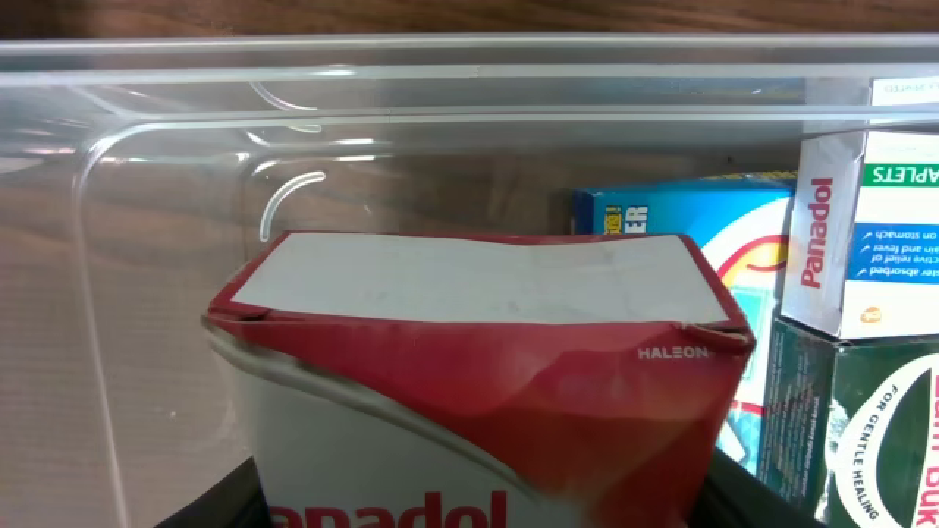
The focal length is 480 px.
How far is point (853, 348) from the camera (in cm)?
11.9
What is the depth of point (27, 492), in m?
0.174
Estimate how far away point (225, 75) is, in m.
0.152
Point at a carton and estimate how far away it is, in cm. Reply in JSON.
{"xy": [484, 380], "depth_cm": 5.8}
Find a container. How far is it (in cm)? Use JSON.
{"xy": [191, 145], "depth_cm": 15.5}
